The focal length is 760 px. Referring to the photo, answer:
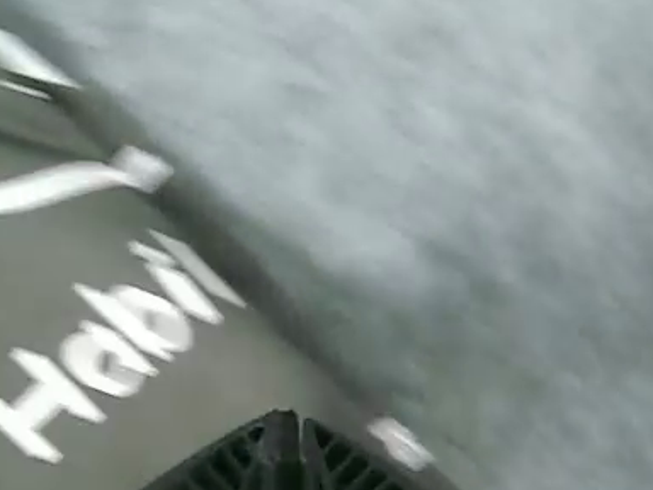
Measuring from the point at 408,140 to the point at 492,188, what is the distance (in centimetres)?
2.2

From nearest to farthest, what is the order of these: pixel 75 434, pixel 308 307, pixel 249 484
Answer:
pixel 249 484 < pixel 75 434 < pixel 308 307

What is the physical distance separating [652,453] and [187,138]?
0.445 feet

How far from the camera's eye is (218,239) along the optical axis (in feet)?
0.563

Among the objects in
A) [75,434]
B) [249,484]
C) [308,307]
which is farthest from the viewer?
[308,307]

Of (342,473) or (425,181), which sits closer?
(342,473)

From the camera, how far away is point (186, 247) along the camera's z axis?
0.159 meters

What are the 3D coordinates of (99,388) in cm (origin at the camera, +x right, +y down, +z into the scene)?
(-4.6, 2.9, 15.4)

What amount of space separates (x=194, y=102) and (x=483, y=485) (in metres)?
0.113

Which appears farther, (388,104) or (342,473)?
(388,104)

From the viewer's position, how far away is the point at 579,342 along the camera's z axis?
0.596 feet

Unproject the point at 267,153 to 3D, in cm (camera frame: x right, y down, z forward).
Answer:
(-1.3, -2.0, 17.0)

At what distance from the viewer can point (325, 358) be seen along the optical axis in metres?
0.177

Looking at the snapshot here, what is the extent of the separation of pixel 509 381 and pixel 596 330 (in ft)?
0.079

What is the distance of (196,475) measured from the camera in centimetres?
11.0

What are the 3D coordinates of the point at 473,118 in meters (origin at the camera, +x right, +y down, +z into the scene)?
(0.033, -0.028, 0.172)

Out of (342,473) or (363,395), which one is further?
(363,395)

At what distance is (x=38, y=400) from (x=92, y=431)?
0.012 m

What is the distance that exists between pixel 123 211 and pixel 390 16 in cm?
7.0

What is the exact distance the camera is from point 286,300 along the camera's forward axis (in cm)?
17.5

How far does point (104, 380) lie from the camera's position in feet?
0.505

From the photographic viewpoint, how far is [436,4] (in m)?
0.168

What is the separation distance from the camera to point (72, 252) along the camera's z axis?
0.503 ft
